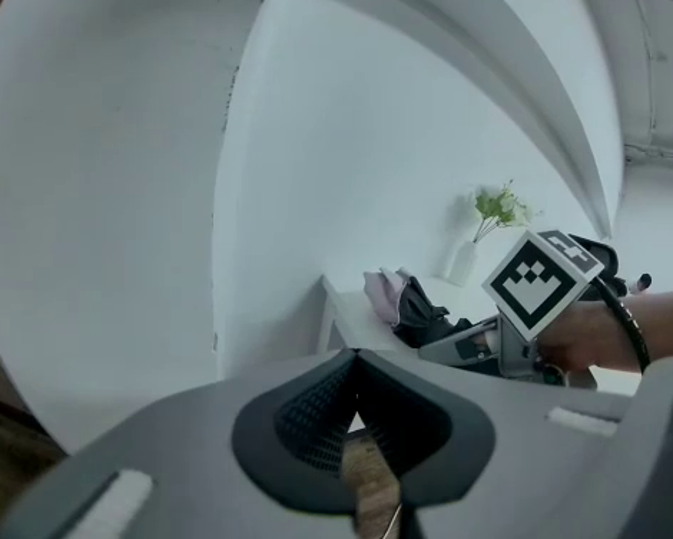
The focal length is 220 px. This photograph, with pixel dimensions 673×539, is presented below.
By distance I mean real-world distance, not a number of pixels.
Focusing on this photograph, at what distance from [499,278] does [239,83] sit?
0.980 ft

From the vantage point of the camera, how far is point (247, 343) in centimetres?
46.4

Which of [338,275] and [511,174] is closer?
[338,275]

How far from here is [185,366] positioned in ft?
0.75

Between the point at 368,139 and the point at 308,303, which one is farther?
the point at 308,303

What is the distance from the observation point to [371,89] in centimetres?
33.3

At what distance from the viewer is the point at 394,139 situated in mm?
390

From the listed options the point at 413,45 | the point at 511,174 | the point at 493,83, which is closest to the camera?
the point at 413,45

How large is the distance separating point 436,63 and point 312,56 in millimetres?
303

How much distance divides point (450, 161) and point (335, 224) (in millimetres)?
341

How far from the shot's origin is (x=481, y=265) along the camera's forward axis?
651 millimetres

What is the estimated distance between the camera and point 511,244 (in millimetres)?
688

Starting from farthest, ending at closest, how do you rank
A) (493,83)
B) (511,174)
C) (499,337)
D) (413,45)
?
1. (511,174)
2. (493,83)
3. (413,45)
4. (499,337)

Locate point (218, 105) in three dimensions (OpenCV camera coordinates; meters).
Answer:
(-0.105, -0.137, 0.143)

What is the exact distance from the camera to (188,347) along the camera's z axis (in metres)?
0.22

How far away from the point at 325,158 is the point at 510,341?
38.4 centimetres

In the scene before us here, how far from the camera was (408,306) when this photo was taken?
0.884 ft

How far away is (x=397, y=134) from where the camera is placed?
0.39 metres

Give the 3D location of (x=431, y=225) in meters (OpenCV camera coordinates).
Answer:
(0.243, -0.109, 0.510)

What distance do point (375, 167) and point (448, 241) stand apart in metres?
0.31

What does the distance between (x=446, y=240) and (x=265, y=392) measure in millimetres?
588

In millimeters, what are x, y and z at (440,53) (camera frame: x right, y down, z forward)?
(242, -512, 331)

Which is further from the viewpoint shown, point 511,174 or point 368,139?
point 511,174
